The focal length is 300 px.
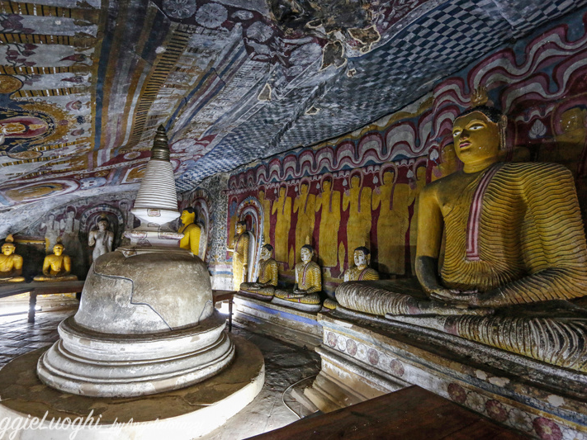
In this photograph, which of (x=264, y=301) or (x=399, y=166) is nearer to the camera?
(x=399, y=166)

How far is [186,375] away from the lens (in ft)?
8.70

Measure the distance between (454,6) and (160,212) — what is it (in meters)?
3.24

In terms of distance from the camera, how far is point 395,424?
1.30 m

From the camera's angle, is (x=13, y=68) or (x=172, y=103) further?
(x=172, y=103)

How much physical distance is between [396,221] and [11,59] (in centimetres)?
437

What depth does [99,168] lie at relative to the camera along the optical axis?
5770 millimetres

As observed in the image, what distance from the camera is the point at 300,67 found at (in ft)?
10.7

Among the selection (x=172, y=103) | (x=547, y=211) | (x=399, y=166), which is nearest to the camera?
(x=547, y=211)

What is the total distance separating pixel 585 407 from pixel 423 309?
981 millimetres

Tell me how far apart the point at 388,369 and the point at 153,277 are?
2209 mm

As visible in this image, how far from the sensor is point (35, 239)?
9.00 m

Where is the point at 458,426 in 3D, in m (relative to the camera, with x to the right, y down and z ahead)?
(0.71, 0.89, 1.32)

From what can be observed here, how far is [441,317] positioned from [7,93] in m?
4.00

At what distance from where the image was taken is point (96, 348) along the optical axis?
250 centimetres

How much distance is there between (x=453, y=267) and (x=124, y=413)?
2967 mm

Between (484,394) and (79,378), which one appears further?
(79,378)

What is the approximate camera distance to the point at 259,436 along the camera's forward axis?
1134 millimetres

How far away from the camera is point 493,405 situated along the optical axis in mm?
1767

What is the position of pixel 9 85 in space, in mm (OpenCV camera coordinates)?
(-2386, -1130, 2389)

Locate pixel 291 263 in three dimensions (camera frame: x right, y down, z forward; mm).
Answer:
(-46, 880, 5976)

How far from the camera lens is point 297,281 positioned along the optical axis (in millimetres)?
5219

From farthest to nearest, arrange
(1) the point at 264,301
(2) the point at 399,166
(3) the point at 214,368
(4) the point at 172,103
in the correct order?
(1) the point at 264,301 → (2) the point at 399,166 → (4) the point at 172,103 → (3) the point at 214,368
